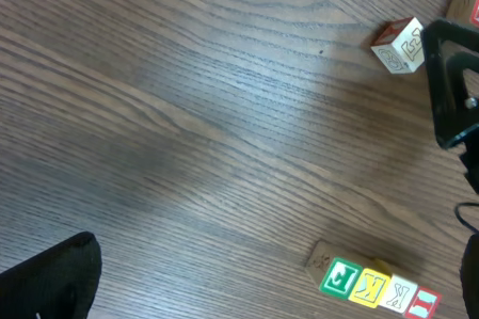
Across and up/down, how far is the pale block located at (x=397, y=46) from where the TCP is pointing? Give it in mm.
right: 90 and up: 16
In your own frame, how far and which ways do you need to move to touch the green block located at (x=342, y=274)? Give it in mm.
right: 52, down: 148 and forward: 124
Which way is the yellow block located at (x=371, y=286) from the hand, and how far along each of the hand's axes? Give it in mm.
right: 78, down: 165 and forward: 126
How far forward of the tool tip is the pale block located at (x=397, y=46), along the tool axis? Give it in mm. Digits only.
188
